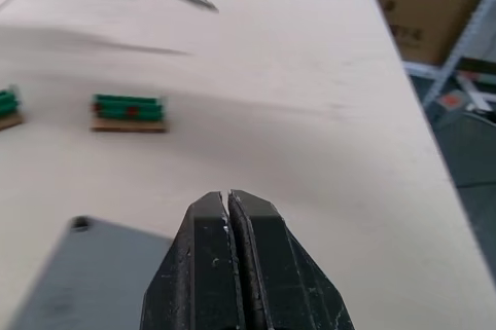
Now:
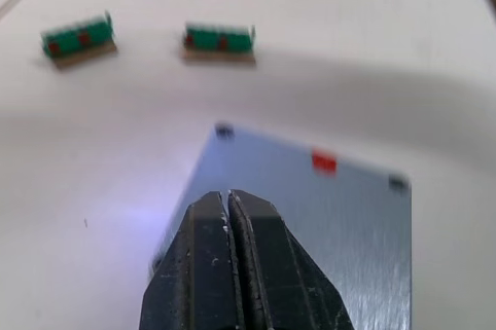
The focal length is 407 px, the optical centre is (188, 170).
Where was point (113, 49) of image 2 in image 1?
[18, 120]
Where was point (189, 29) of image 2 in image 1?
[98, 100]
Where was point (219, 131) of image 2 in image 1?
[77, 225]
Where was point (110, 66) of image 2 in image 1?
[14, 136]
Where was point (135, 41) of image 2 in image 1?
[43, 111]
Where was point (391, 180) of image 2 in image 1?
hidden
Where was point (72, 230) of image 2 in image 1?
out of view
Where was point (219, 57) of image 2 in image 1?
[128, 125]
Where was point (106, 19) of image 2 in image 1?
[10, 92]
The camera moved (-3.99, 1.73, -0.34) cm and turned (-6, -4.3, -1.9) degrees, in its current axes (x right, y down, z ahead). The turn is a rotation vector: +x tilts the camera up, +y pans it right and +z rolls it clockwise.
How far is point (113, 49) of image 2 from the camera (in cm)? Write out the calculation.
In image 1: (18, 120)
Lens distortion: small
With the camera's turn undone = (18, 120) rotated by (6, 4.3, 1.9) degrees = (52, 73)
Disparity in x = 52 - 113 = -61 px
Pixels from centre = 52 - 188 = -136 px
Depth = (focal length * move right - pixels from centre * move ahead) / disparity = (407 * (-3.99) - (-136) * (-0.34)) / (-61) = (-1623.93 - 46.24) / (-61) = -1670.17 / (-61) = 27.4 cm
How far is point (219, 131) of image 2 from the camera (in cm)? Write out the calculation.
In image 1: (77, 225)
Lens distortion: small
With the camera's turn undone = (77, 225) rotated by (6, 4.3, 1.9) degrees = (109, 178)
Disparity in x = 109 - 219 = -110 px
Pixels from centre = 109 - 188 = -79 px
Depth = (focal length * move right - pixels from centre * move ahead) / disparity = (407 * (-3.99) - (-79) * (-0.34)) / (-110) = (-1623.93 - 26.86) / (-110) = -1650.79 / (-110) = 15.0 cm
